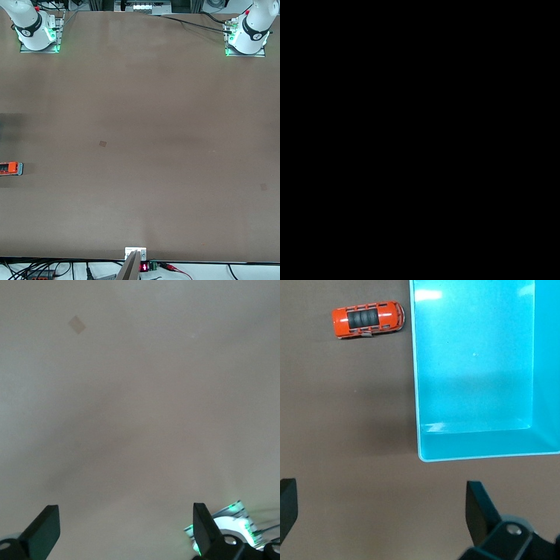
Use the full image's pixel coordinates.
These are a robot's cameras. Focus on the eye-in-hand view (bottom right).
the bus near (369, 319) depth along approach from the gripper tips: 32.5 cm
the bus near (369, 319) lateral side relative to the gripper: Left
